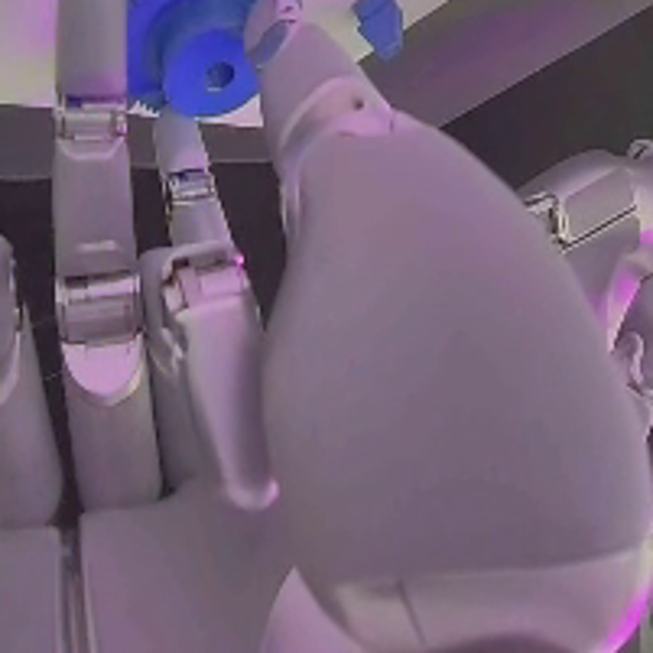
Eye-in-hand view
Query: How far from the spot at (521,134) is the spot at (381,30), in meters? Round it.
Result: 0.52 m.
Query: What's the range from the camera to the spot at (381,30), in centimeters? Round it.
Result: 18 cm.
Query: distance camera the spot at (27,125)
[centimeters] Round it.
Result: 15 cm.
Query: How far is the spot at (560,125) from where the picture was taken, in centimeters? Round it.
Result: 57 cm.
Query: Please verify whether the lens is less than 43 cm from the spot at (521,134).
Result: Nope.
